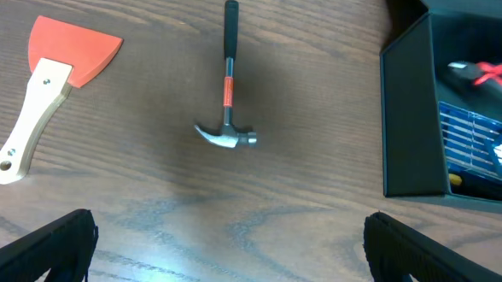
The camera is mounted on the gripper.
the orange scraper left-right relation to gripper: left
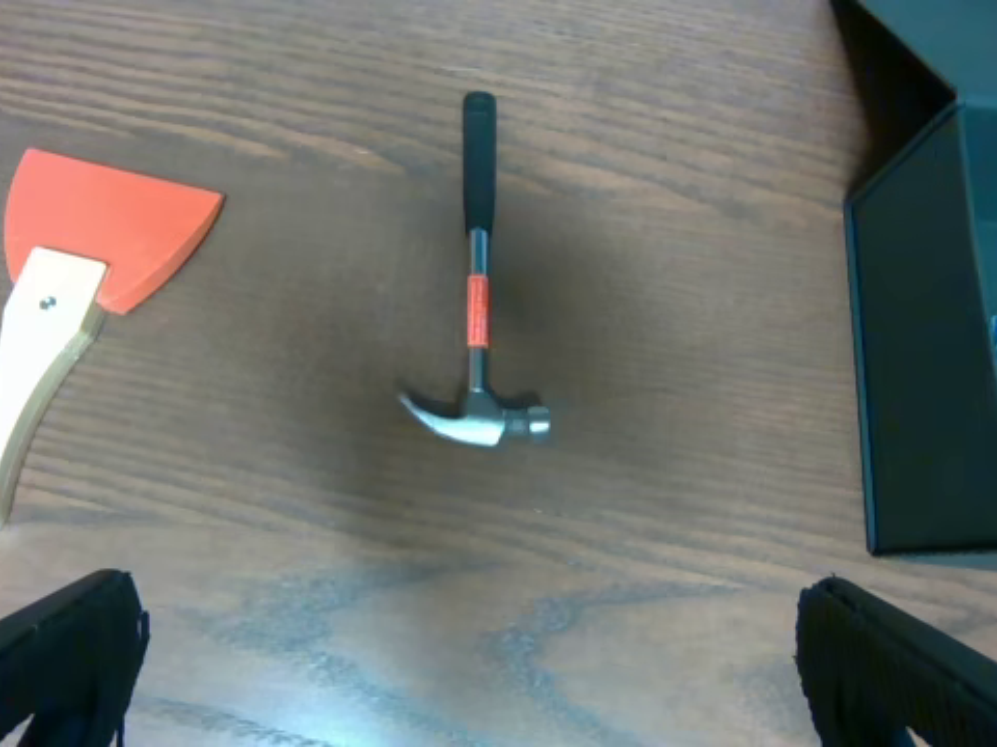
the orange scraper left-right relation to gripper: left
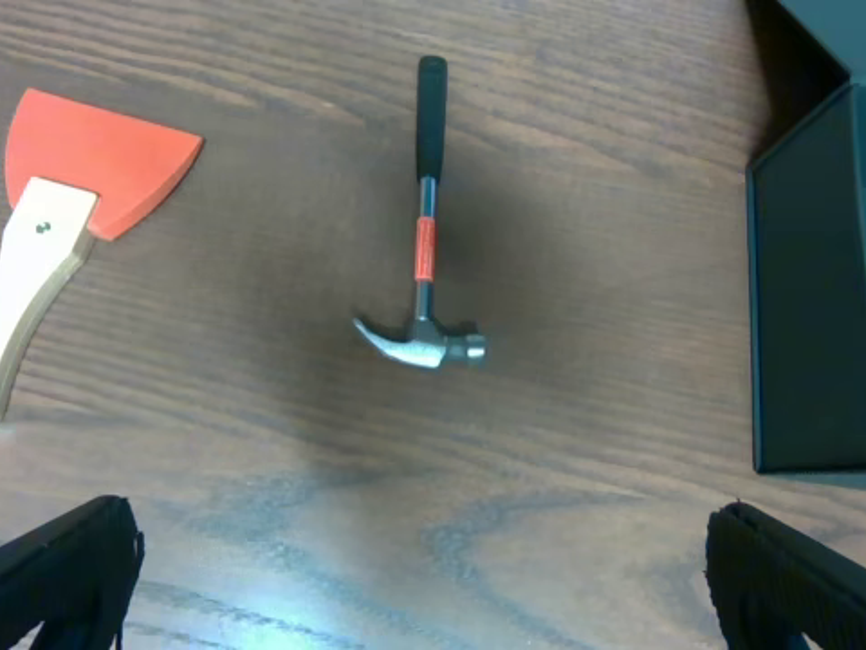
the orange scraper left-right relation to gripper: left
